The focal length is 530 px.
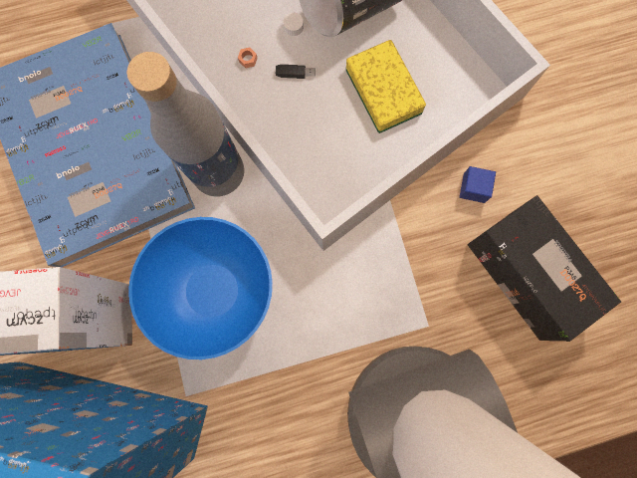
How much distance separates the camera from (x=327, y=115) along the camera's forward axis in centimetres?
61.0

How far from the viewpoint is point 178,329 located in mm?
556

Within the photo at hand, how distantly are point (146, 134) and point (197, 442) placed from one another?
333 mm

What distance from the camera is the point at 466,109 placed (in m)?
0.607

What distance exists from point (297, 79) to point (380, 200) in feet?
0.610

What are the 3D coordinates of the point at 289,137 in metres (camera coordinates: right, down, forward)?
(-0.033, -0.116, 0.606)

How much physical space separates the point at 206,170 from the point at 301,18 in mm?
240

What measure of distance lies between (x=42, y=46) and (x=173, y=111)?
338 mm

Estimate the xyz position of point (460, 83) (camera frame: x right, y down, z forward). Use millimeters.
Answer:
(167, -184, 613)

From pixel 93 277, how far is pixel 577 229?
51.0cm

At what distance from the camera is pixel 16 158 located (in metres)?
0.585

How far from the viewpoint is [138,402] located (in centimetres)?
49.7

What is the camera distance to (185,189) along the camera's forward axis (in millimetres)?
598

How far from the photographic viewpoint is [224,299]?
573 millimetres

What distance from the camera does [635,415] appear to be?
21.48 inches

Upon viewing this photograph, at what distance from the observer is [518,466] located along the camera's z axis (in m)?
0.241

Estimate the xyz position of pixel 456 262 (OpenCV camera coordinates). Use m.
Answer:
(0.154, 0.026, 0.579)
